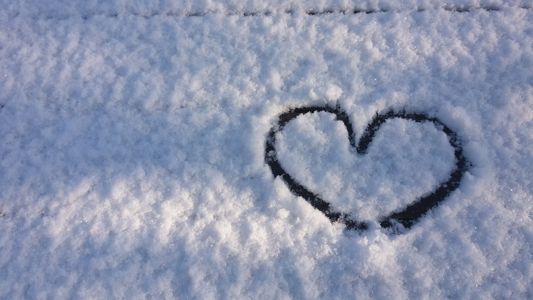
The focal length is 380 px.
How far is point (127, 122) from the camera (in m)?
0.394
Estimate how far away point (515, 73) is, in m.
0.400
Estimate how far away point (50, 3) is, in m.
0.426
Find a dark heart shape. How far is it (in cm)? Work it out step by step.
Location: (361, 149)
Opposite edges: (265, 149), (460, 181)
Size in pixels = √((460 - 265)² + (181 - 149)²) = 198 px
Physical size ≈ 19.5 cm
Distance from the camera = focal length · physical size / size in pixels = 380 · 19.5 / 198 = 37.4 cm
